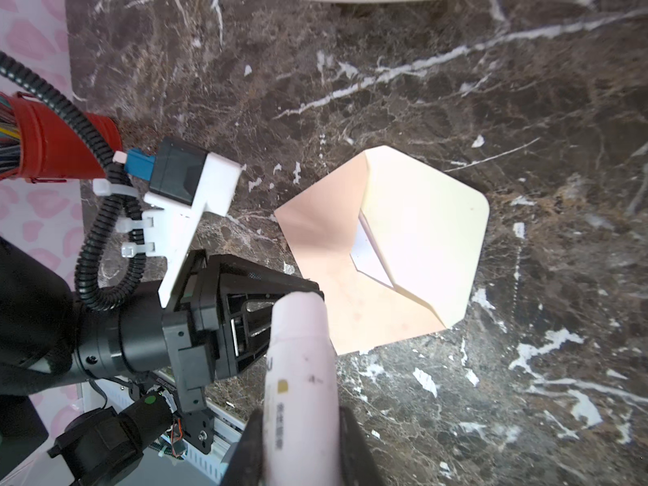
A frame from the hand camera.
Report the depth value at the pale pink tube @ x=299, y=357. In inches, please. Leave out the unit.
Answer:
3.5
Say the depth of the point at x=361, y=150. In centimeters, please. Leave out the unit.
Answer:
25.2
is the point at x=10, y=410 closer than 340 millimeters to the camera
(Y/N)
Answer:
Y
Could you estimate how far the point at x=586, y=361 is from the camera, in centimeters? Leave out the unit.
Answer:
21.5
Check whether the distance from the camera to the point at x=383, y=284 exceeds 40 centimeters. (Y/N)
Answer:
N
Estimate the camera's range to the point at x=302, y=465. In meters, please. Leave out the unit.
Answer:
0.070
